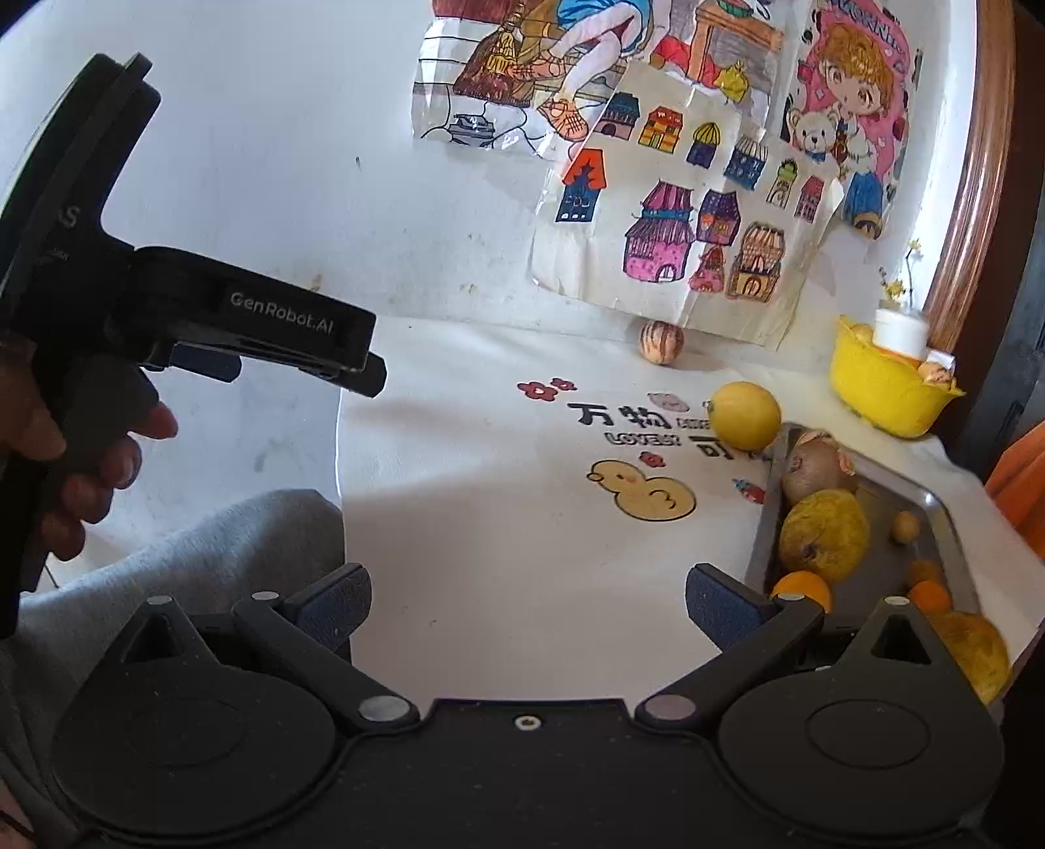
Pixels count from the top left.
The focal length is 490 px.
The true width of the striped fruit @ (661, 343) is 4.5 centimeters.
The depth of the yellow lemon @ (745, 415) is 35.2 centimeters.
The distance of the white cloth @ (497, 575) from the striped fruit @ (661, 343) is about 33.8 centimeters.
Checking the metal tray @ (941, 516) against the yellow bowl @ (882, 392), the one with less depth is the metal tray.
